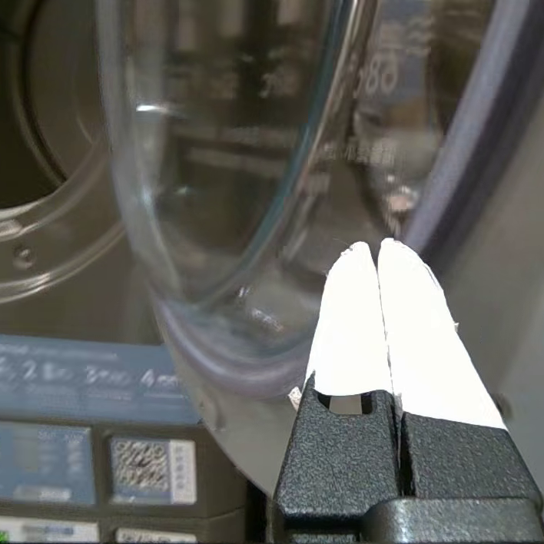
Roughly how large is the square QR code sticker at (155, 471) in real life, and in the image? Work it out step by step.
True size ≈ 9.8 cm
Edge pixels: (112, 470), (195, 472)
Size in pixels = sqrt((195 - 112)^2 + (472 - 470)^2) = 83 px
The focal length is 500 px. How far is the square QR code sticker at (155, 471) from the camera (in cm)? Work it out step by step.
Distance from the camera = focal length * true size / size in pixels = 500 * 9.8 / 83 = 59.0 cm
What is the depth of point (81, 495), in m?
0.599
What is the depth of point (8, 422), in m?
0.572
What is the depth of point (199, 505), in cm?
60.5
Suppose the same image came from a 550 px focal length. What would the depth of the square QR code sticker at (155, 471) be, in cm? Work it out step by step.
Distance from the camera = focal length * true size / size in pixels = 550 * 9.8 / 83 = 64.9 cm
